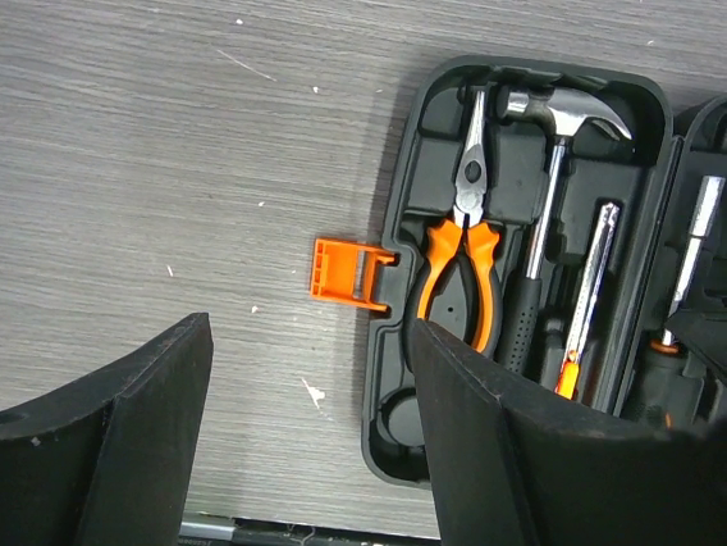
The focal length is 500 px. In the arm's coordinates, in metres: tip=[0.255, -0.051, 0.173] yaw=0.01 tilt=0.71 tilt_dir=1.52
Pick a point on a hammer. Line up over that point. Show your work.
Hammer: pixel (556, 119)
Going straight down, the gripper lands at: (299, 252)
Error right in the picture ≈ 0.139 m
Error up in the picture ≈ 0.078 m
Picture right, in the arm's axes = (cos(yaw), sin(yaw)) = (cos(0.01), sin(0.01)) = (1.000, 0.010)
Picture up, in the arm's axes = (-sin(yaw), cos(yaw)) = (-0.010, 1.000)
Move = error right × picture right + error up × picture up = 0.139 × (1.000, 0.010) + 0.078 × (-0.010, 1.000) = (0.138, 0.079) m
Target = tip + move = (0.255, -0.051) + (0.138, 0.079) = (0.393, 0.028) m
Length of the move = √(0.138² + 0.079²) = 0.159 m
Lined up already (within 0.02 m)? 0.159 ≥ 0.02, so no
